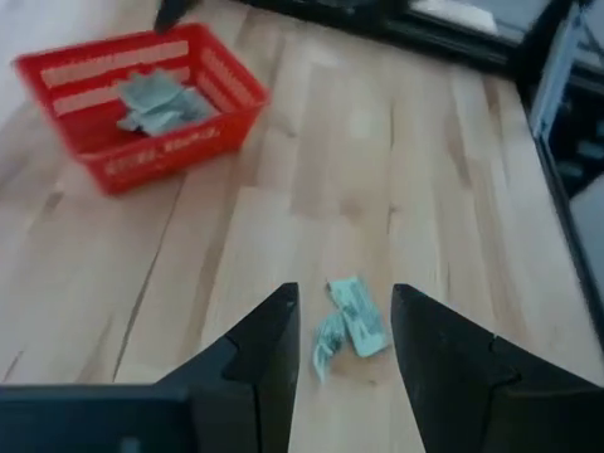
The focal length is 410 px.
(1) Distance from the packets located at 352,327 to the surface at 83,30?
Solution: around 38.0 cm
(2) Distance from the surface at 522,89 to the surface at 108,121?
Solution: around 49.6 cm
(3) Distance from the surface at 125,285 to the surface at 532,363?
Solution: around 25.9 cm
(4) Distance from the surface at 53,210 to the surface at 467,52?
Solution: around 49.7 cm
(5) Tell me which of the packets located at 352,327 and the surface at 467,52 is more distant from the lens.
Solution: the surface at 467,52
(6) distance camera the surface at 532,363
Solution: around 6.4 cm
